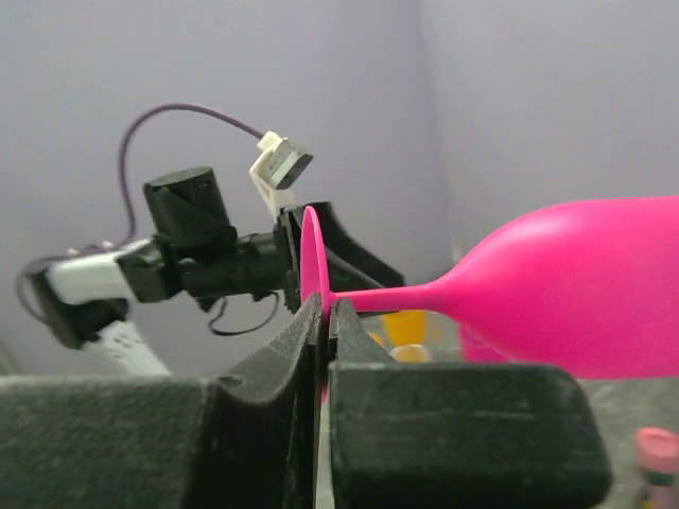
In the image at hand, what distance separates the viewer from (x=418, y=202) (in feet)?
3.565

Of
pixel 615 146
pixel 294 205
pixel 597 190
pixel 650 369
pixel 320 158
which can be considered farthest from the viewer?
pixel 320 158

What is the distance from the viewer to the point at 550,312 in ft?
0.497

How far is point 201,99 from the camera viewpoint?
2.564 ft

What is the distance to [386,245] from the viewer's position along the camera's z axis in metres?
1.072

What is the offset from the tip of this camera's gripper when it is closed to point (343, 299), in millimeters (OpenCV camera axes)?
(2, -1, -16)

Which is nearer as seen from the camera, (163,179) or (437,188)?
(163,179)

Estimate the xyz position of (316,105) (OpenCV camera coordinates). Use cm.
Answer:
(-6.6, -31.2, 89.0)

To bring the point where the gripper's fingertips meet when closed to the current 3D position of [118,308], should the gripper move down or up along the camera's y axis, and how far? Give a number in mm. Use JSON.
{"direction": "down", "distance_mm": 56}

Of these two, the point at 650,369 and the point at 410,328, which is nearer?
the point at 650,369

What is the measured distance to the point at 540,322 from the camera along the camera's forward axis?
153mm

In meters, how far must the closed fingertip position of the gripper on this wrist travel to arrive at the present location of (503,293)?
0.062

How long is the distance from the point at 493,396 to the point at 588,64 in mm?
823

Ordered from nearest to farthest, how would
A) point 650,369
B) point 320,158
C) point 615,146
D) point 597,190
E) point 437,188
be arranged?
point 650,369 < point 615,146 < point 597,190 < point 320,158 < point 437,188

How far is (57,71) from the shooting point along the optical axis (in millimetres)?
674

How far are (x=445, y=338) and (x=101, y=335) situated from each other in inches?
20.88

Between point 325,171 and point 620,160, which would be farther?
point 325,171

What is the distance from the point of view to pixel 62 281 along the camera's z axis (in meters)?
0.492

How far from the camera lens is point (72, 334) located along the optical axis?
505mm

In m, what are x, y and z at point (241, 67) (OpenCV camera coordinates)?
(-0.205, -0.356, 0.802)

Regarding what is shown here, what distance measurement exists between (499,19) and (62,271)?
834 mm

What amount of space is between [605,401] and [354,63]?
2.643ft

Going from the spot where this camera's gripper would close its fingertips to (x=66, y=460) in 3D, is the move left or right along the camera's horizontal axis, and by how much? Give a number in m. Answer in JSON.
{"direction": "left", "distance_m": 0.017}

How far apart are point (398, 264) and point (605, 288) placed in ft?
3.154

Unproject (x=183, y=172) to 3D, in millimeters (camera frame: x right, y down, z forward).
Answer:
(-164, -79, 415)

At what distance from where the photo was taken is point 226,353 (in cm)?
93.2

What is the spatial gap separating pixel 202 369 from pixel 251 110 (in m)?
0.562
